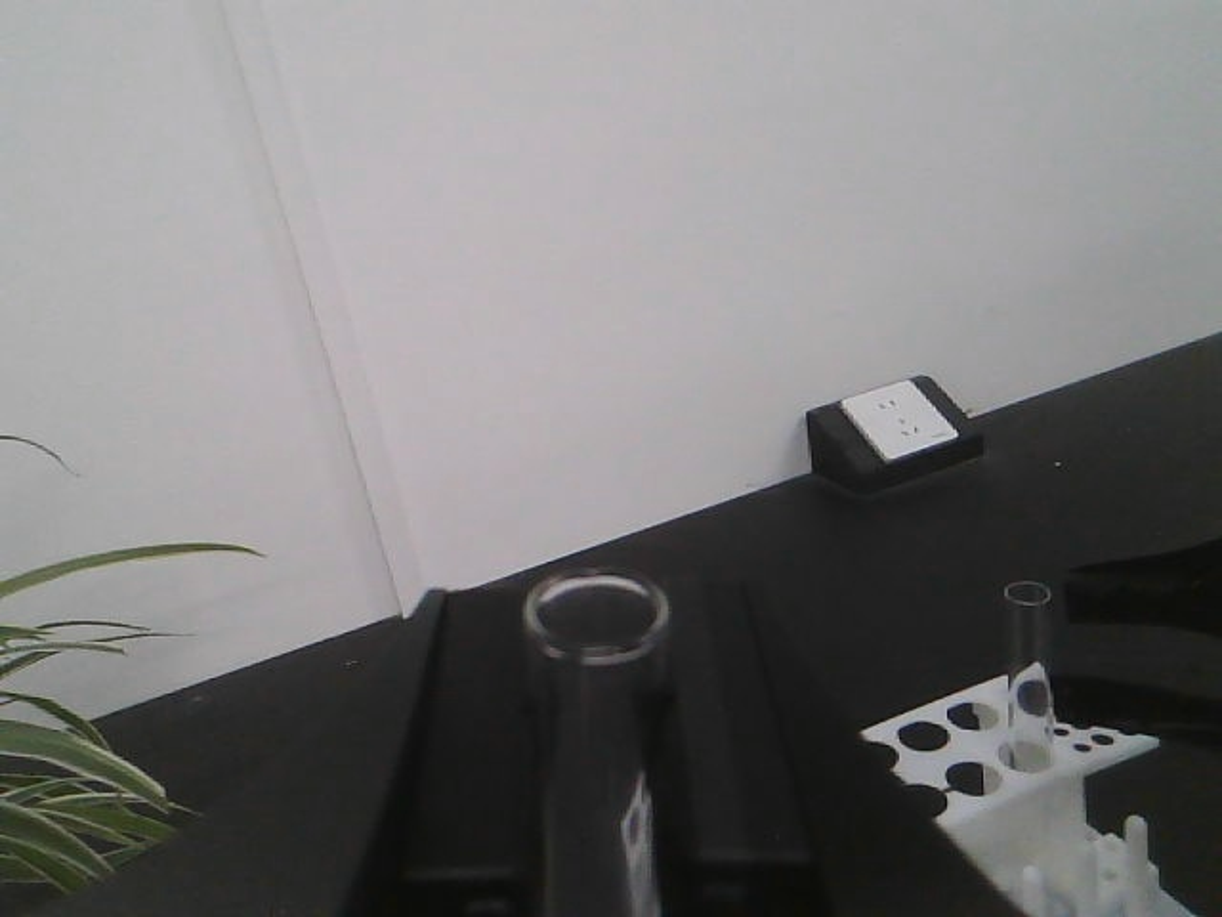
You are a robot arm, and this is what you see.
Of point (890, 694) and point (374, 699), point (890, 694) is lower.
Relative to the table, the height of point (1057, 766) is 98 mm.
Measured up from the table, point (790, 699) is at 348 mm.
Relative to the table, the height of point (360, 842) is 359 mm.
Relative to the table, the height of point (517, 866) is 351 mm.
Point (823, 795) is 349 mm above the table.
